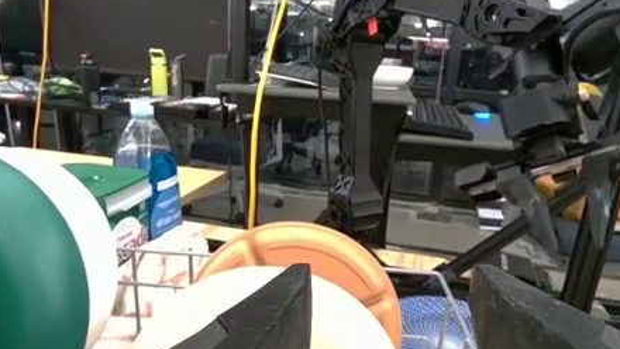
foreground pick, the point at <3, 94> vs the point at <554, 61>: point at <554, 61>
depth reading for the point at <59, 310> (millimetres): 320
farther from camera (the point at <543, 223> vs the point at <17, 21>): point at <17, 21>
the point at <441, 225> depth from viewpoint (millimetres): 3110
Euclidean the point at <441, 225>–the point at <71, 249> (millimetres): 2993
